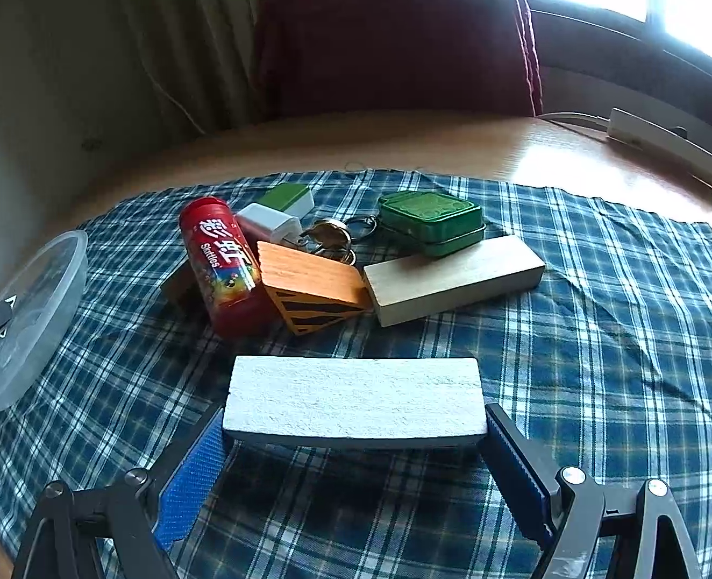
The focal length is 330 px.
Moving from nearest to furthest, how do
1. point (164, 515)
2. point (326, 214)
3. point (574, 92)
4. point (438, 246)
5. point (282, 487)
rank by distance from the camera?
point (164, 515), point (282, 487), point (438, 246), point (326, 214), point (574, 92)

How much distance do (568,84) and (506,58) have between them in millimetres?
228

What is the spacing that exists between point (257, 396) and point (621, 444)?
0.148 m

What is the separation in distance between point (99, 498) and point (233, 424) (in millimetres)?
50

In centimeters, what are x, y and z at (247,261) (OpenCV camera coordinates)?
(-5.6, -1.5, 16.5)

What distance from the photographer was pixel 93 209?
15.96 inches

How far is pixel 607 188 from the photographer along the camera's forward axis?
218 millimetres

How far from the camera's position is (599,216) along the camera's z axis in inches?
7.67

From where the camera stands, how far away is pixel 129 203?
357 mm

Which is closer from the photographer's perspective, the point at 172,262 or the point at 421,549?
the point at 421,549

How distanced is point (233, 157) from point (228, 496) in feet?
1.213

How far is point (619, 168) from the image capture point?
239mm

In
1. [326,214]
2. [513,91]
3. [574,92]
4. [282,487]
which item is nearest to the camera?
[282,487]

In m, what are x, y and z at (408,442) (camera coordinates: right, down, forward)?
(0.016, 0.046, 0.093)

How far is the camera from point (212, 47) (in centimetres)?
52.1

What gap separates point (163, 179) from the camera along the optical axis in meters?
0.381

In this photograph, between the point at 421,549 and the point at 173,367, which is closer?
the point at 421,549

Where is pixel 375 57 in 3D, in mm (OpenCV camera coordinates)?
(29, -339, 400)

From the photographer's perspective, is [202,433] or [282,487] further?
[282,487]

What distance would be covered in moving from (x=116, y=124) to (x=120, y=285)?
2.146 ft

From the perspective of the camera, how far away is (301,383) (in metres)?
0.103

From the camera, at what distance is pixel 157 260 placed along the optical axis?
0.240 m

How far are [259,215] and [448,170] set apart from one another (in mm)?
156
